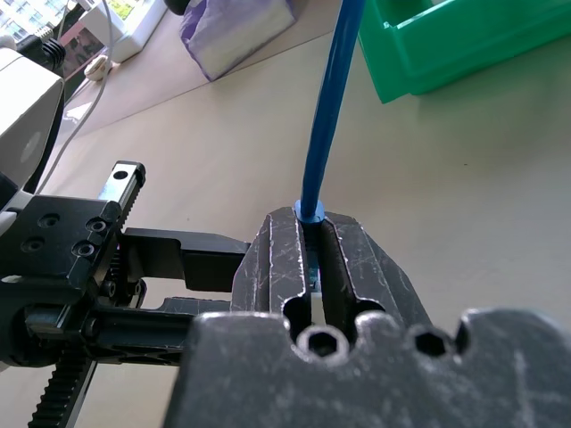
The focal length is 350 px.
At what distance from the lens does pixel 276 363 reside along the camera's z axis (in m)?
0.042

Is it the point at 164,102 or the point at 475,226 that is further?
the point at 164,102

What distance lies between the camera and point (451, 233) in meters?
0.140

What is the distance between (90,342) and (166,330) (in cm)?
2.1

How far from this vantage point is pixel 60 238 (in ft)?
0.335

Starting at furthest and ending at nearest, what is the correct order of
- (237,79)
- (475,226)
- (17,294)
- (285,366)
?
(237,79) > (475,226) > (17,294) > (285,366)

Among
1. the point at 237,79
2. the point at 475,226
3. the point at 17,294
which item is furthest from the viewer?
the point at 237,79

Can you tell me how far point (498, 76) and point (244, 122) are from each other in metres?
0.170

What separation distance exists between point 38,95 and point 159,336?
0.246 ft

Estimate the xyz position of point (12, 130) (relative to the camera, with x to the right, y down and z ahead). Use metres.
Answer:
(-0.070, -0.022, 0.091)

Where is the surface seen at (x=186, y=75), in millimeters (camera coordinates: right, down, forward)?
(-107, -160, 401)

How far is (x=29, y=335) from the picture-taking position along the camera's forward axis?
9.9cm

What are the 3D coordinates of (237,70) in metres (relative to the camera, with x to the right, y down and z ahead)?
(-0.040, -0.136, 0.331)

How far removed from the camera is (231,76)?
1.091ft

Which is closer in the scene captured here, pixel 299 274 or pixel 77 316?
pixel 299 274

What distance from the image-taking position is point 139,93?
1.546ft

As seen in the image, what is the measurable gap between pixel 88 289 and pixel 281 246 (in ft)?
0.203

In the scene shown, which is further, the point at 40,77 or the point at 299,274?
the point at 40,77

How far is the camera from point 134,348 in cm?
10.1

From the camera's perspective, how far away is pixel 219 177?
0.250 m

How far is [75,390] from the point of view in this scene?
9.8 centimetres
